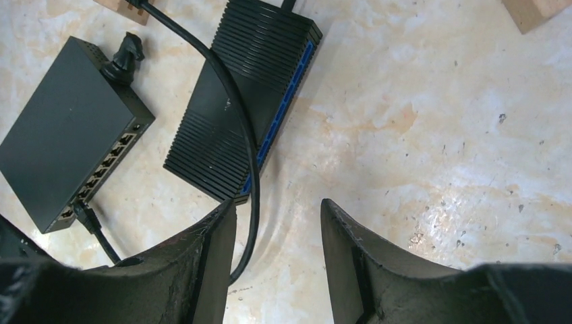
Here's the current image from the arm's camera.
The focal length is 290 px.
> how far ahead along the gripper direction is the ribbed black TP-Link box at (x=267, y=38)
0.110 metres.
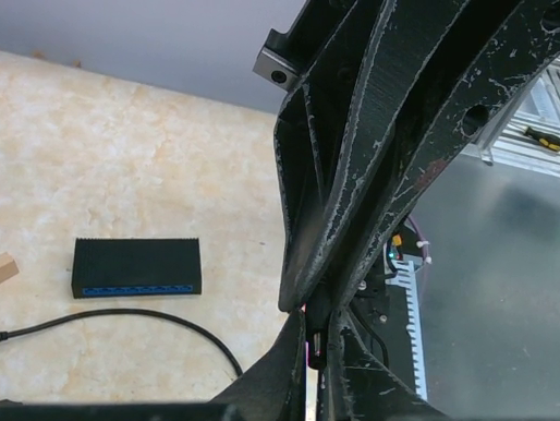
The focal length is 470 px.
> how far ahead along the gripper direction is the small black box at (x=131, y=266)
0.262 metres.
